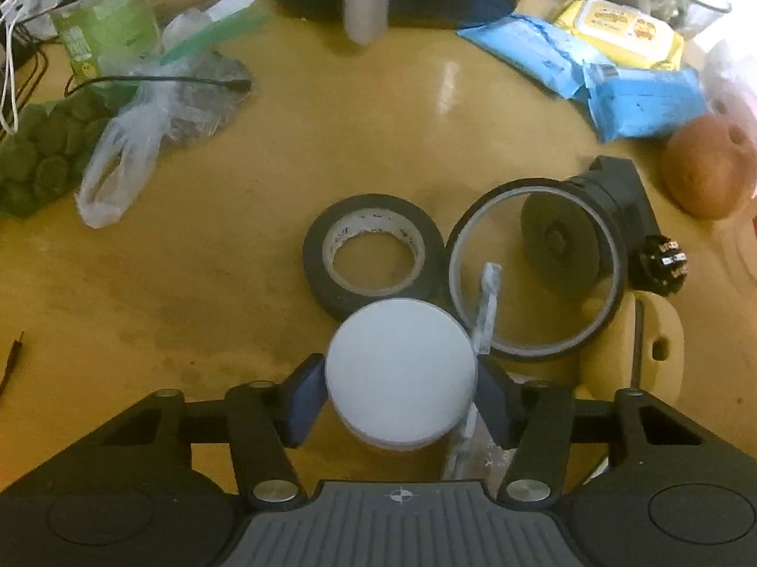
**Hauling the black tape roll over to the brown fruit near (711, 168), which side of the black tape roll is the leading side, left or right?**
right

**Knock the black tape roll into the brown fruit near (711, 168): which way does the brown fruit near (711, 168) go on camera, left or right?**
right

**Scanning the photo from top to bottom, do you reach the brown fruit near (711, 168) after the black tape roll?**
no

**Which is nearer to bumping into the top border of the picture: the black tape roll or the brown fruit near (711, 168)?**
the brown fruit

